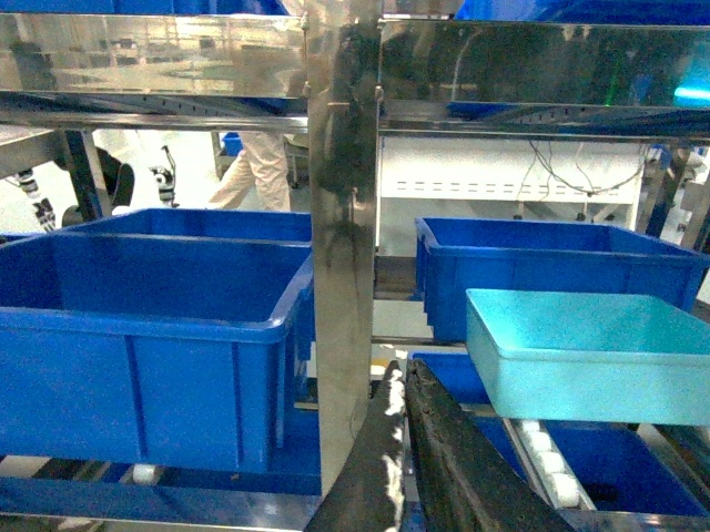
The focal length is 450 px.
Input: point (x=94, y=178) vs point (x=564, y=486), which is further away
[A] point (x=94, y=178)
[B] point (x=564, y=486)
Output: [A] point (x=94, y=178)
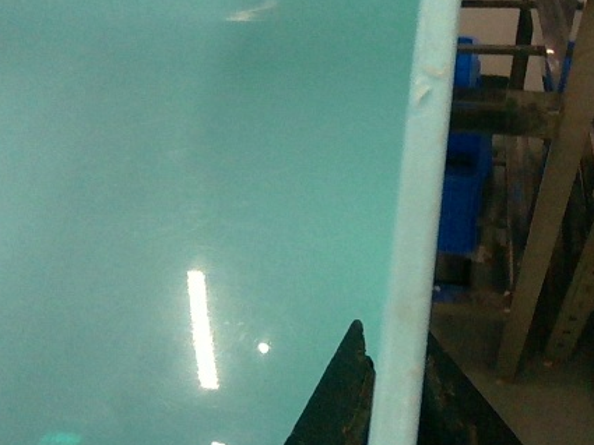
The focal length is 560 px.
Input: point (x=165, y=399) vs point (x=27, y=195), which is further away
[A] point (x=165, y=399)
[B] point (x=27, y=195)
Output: [B] point (x=27, y=195)
